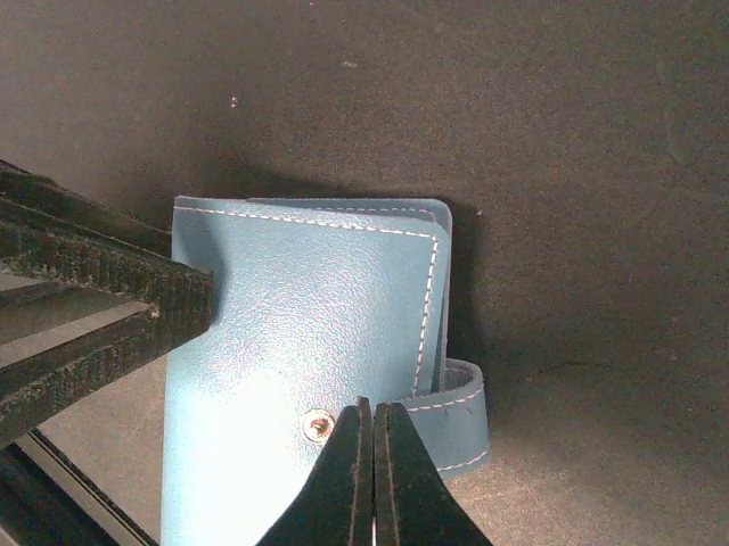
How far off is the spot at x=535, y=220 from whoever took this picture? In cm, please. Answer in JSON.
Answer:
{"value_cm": 11.2}
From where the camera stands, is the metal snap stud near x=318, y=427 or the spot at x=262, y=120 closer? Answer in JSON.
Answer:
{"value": "metal snap stud near x=318, y=427"}
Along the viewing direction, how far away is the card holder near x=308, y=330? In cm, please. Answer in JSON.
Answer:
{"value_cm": 10.9}
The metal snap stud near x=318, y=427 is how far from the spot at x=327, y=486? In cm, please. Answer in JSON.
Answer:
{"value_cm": 5.1}
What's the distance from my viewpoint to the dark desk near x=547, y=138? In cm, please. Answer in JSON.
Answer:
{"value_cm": 11.0}
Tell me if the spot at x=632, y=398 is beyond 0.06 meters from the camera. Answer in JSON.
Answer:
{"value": true}
